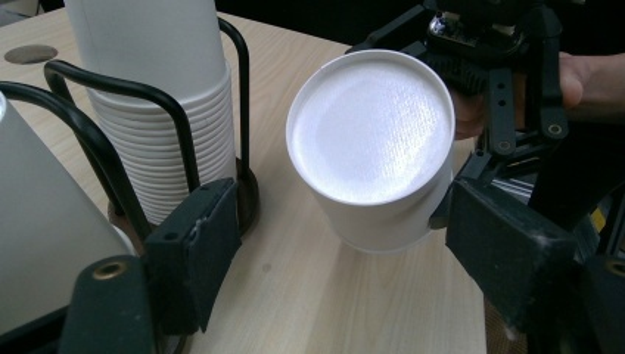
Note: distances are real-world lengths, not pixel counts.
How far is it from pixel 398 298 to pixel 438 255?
5.3 centimetres

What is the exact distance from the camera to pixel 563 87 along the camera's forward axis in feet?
0.497

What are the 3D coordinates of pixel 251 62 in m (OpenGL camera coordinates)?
(-0.081, 0.152, -0.423)

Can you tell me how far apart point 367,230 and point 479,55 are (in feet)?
0.376

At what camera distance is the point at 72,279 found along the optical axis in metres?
0.113

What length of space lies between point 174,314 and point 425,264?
0.677 feet

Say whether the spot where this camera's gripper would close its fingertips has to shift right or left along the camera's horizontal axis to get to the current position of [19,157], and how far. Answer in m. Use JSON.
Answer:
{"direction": "left", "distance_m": 0.092}

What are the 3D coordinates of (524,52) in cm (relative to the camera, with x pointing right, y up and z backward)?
(10.9, 6.4, -16.3)

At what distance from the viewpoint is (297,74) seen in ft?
1.365

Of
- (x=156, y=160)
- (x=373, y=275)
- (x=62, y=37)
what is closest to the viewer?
(x=156, y=160)

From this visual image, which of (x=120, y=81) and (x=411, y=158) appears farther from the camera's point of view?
(x=120, y=81)

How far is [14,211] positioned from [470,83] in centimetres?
19.9

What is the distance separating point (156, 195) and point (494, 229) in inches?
7.18

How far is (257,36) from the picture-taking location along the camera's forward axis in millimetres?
485

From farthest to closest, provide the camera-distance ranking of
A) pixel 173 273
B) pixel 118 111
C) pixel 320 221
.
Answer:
pixel 320 221, pixel 118 111, pixel 173 273

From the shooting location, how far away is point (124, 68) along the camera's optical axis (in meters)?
0.141

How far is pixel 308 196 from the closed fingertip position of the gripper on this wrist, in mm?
159

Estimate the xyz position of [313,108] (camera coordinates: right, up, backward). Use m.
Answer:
(0.000, 0.025, -0.114)

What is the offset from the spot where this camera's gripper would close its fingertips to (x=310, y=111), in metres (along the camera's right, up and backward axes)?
(-0.011, 0.031, 0.000)

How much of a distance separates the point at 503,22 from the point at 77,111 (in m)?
0.192

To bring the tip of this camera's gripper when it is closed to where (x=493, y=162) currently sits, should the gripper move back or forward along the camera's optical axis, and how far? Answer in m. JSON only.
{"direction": "forward", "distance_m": 0.037}

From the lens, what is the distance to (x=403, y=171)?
0.099 metres

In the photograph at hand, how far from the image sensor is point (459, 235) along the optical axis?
3.55 inches

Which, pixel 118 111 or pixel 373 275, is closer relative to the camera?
pixel 118 111

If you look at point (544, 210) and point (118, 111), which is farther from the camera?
point (544, 210)

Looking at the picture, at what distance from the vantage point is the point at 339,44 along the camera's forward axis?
50.0cm

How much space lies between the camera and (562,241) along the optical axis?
6.0cm
